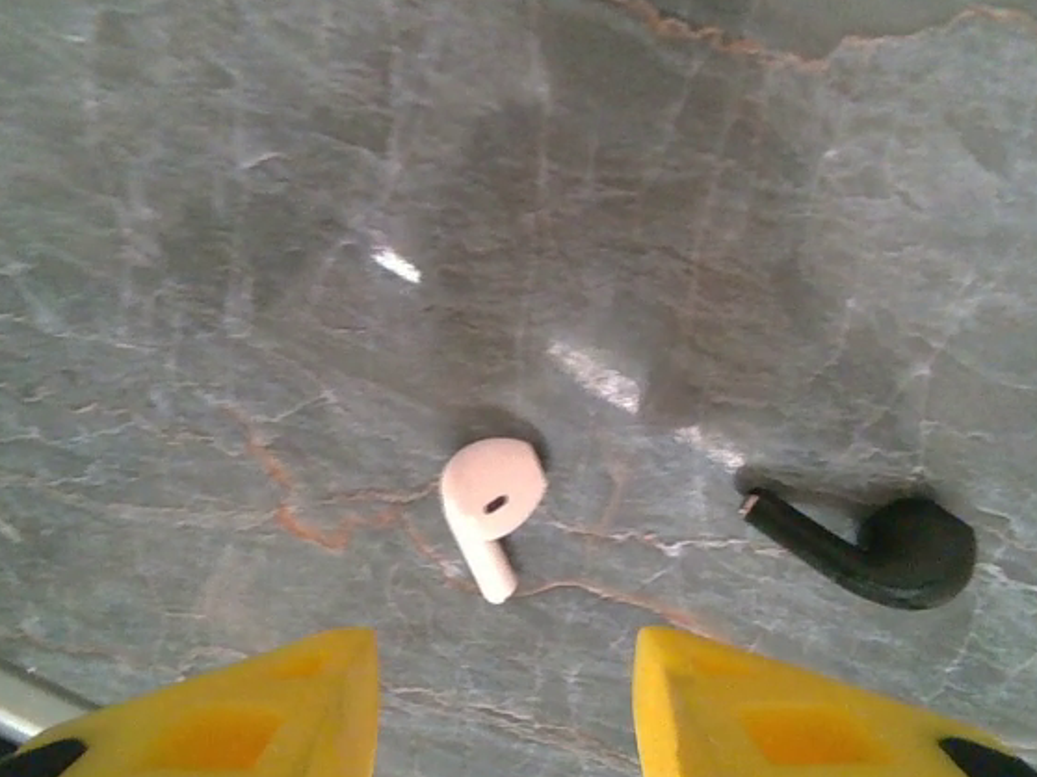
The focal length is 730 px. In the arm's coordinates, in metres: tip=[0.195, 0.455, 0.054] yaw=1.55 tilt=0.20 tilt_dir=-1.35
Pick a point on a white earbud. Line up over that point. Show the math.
White earbud: pixel (493, 504)
Spot straight below the gripper: (544, 502)
Offset right in the picture ≈ -0.007 m
Offset up in the picture ≈ 0.007 m
Picture right, in the arm's axes = (cos(yaw), sin(yaw)) = (cos(1.55), sin(1.55)) = (0.021, 1.000)
Picture up, in the arm's axes = (-sin(yaw), cos(yaw)) = (-1.000, 0.021)
Move = offset right × picture right + offset up × picture up = -0.007 × (0.021, 1.000) + 0.007 × (-1.000, 0.021) = (-0.007, -0.007) m
New position = tip + move = (0.195, 0.455) + (-0.007, -0.007) = (0.188, 0.448) m
Length of the move = √((-0.007)² + (-0.007)²) = 0.010 m
Lined up before the move (within 0.02 m)? 0.010 < 0.02, so yes
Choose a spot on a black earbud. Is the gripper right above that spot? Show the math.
Black earbud: pixel (878, 551)
Spot straight below the gripper: (544, 502)
Offset right in the picture ≈ 0.050 m
Offset up in the picture ≈ 0.003 m
Picture right, in the arm's axes = (cos(yaw), sin(yaw)) = (cos(1.55), sin(1.55)) = (0.021, 1.000)
Picture up, in the arm's axes = (-sin(yaw), cos(yaw)) = (-1.000, 0.021)
Move = offset right × picture right + offset up × picture up = 0.050 × (0.021, 1.000) + 0.003 × (-1.000, 0.021) = (-0.002, 0.050) m
New position = tip + move = (0.195, 0.455) + (-0.002, 0.050) = (0.193, 0.505) m
Length of the move = √((-0.002)² + 0.050²) = 0.050 m
Lined up (within 0.02 m)? 0.050 ≥ 0.02, so no
